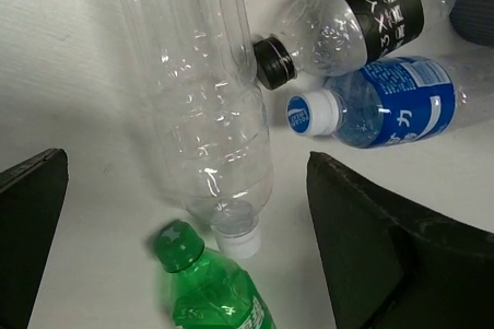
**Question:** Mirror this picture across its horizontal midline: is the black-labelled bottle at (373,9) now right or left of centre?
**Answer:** right

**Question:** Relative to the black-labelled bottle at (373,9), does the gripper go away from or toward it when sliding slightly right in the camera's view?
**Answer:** toward

